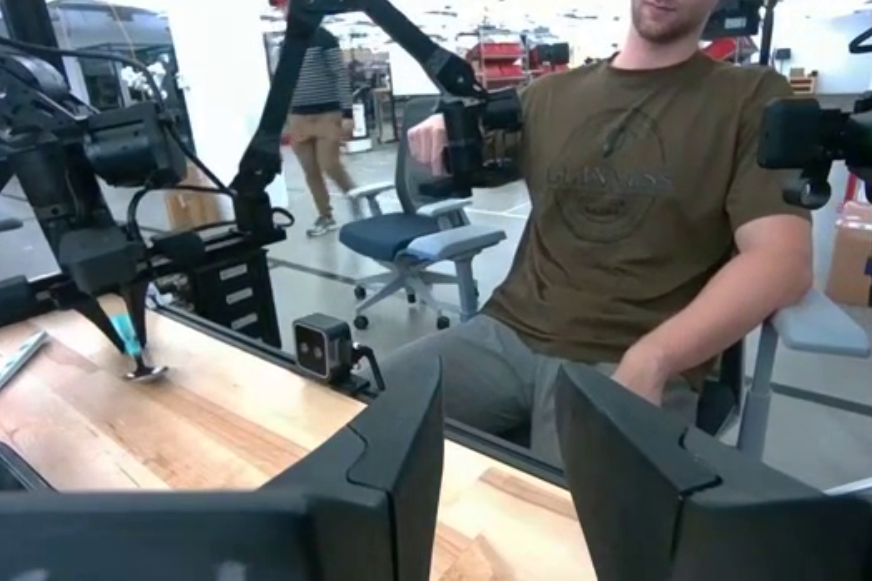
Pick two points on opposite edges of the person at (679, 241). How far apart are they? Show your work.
Physical size ≈ 37.1 cm
Opposite edges: (523, 166), (799, 299)
Size in the image = √((799 - 523)² + (299 - 166)²) = 306 px
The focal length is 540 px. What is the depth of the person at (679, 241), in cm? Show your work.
Depth = focal length × physical size / size in the image = 540 × 37.1 / 306 = 65.5 cm
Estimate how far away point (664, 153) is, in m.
0.630
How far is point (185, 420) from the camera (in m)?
0.424
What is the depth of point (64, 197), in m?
0.459
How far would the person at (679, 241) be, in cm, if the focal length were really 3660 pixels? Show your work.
Depth = focal length × physical size / size in the image = 3660 × 37.1 / 306 = 443.7 cm
